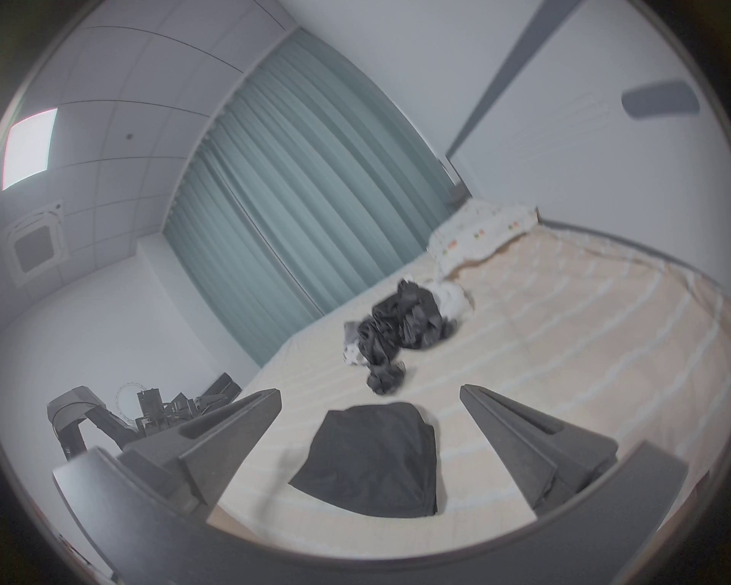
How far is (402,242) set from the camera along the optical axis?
1.662m

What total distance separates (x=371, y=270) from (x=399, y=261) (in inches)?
10.62

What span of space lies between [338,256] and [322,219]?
386mm

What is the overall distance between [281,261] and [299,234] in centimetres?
37.2

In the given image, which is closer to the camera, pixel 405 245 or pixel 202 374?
pixel 405 245

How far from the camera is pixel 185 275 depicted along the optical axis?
2.273 metres

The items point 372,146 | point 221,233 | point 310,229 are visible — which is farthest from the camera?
point 221,233

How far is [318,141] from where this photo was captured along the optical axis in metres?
1.614

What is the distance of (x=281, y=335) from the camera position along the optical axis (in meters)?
2.250

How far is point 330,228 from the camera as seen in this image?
1799mm

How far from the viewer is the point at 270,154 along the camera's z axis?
5.861ft

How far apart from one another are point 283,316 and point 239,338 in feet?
3.325

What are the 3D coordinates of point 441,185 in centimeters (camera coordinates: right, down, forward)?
(64.7, -90.6, 146.5)

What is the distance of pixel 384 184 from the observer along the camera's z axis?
5.147ft

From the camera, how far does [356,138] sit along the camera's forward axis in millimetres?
1519

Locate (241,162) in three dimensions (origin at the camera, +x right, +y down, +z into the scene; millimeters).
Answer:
(-1516, -1605, 1902)

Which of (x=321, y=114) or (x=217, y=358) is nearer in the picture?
(x=321, y=114)

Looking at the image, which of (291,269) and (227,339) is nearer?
(291,269)

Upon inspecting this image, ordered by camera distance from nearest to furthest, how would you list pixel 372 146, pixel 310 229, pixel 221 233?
pixel 372 146, pixel 310 229, pixel 221 233

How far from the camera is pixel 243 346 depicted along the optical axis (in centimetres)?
252.7

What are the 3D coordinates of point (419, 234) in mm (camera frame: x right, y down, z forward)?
(472, -502, 1610)

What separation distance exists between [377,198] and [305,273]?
3.333ft

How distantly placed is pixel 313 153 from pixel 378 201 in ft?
2.789
